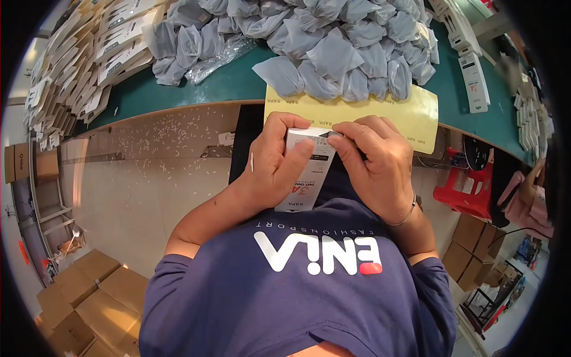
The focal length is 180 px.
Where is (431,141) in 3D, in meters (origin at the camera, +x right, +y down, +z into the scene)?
(0.288, -0.072, 0.250)

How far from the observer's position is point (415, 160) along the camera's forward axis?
3.246 feet

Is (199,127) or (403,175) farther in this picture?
(199,127)

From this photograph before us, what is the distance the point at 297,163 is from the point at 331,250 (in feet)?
0.330

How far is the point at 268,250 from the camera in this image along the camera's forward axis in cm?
18.4

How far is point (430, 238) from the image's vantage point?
0.223m

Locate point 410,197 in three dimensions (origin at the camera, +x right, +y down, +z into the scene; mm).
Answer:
(164, 22, 186)

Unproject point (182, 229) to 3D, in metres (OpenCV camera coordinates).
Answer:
(-0.170, 0.089, 0.286)

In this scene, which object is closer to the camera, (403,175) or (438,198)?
(403,175)

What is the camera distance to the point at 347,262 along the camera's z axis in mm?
174

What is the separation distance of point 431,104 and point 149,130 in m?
1.483

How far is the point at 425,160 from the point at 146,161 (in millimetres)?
1978

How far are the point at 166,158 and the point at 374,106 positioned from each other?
122.1 cm

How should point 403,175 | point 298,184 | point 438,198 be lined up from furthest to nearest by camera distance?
point 438,198 → point 298,184 → point 403,175

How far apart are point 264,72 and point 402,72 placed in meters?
0.216

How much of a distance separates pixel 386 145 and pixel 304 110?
5.57 inches

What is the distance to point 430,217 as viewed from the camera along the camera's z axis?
40.91 inches

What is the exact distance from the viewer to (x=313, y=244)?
0.626ft

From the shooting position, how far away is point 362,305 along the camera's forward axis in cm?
13.9

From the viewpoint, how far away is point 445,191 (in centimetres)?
93.2

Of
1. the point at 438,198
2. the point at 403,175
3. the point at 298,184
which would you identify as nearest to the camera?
the point at 403,175

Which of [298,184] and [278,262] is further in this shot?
[298,184]

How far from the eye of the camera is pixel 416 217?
0.645ft
